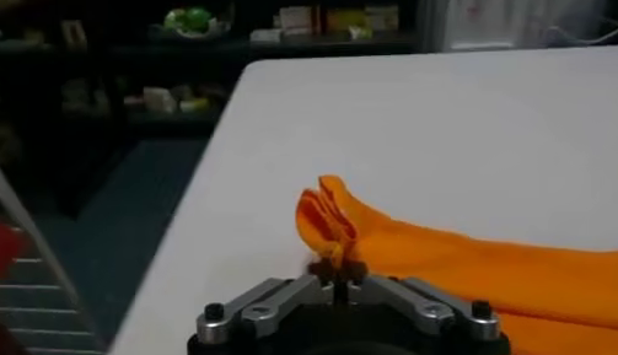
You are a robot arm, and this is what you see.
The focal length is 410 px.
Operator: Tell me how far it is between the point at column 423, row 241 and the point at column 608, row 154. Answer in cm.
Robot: approx 24.2 centimeters
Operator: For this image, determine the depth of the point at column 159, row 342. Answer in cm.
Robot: It's 26.8 centimeters away.
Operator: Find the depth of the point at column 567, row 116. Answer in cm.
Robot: About 45.1 centimeters from the camera.
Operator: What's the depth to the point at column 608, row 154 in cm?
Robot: Roughly 38.9 centimeters from the viewpoint.
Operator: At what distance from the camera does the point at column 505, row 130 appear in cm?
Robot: It's 43.8 centimeters away.
